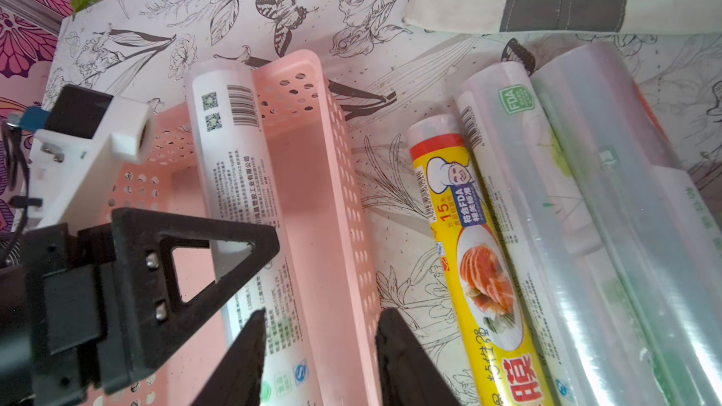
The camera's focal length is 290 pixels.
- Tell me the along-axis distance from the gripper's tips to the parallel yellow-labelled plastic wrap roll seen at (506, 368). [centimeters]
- 3.7 centimeters.
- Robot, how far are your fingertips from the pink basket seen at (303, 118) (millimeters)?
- 216 millimeters.
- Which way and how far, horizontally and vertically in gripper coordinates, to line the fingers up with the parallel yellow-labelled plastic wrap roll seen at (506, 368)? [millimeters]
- Right: 106 millimeters and down: 86 millimeters.
